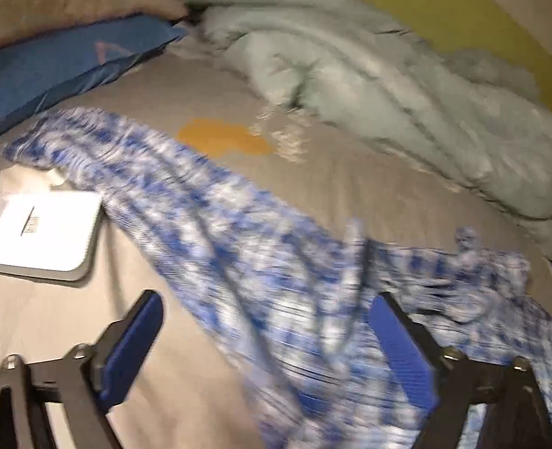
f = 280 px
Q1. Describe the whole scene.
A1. A blue-and-white checked garment lies spread across a greyish-beige bed sheet, with a white box-like object beside it. A blue pillow is at the upper left and a rumpled pale grey-green blanket is at the upper right. Two dark gripper fingers with blue pads reach in from the bottom.

Q2. Which one's further back, the point at (261, 229) or the point at (266, 34)?
A2. point at (266, 34)

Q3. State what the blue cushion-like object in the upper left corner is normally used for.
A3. Resting the head on

Q4. Camera distance of the white box at (39, 235)? Give it in cm.
A4. 16.0

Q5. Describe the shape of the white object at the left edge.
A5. It is a flat, box-like shape with rounded corners.

